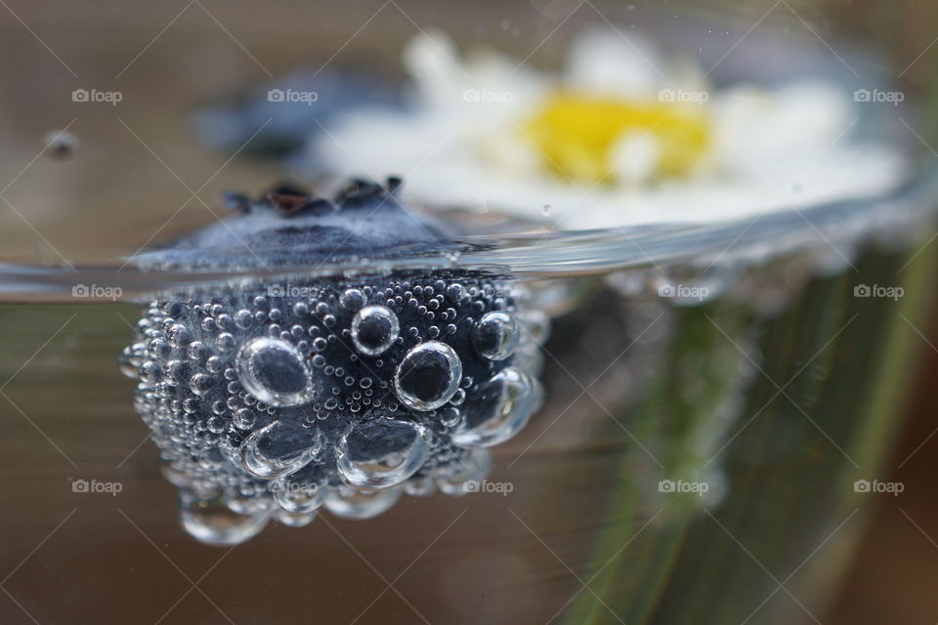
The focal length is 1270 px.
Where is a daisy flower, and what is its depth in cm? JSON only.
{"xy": [609, 138], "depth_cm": 7.0}
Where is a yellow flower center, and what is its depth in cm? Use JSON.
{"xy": [610, 123], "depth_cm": 7.1}
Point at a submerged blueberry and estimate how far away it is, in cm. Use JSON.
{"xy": [329, 367], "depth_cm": 4.6}
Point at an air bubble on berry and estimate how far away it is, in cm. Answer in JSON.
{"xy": [382, 452], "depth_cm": 4.6}
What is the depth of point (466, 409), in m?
0.05
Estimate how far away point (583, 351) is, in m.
0.05
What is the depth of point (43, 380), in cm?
4.7
